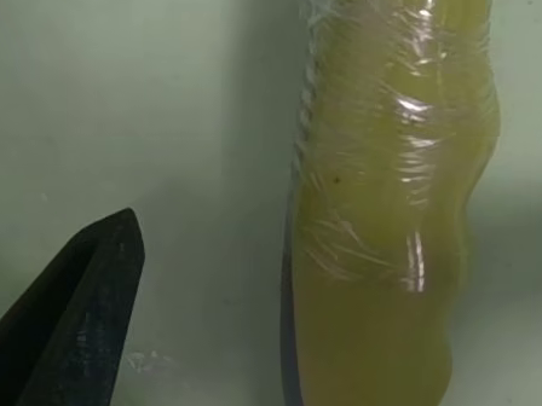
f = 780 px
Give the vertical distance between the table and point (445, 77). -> 3.1cm
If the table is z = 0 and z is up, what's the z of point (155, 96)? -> 0.0cm
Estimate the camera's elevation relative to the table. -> 13.3cm
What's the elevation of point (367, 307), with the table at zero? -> 2.9cm
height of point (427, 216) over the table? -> 2.9cm
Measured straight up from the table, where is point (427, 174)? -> 3.0cm
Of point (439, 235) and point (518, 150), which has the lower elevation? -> point (518, 150)
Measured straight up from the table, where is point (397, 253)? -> 2.9cm
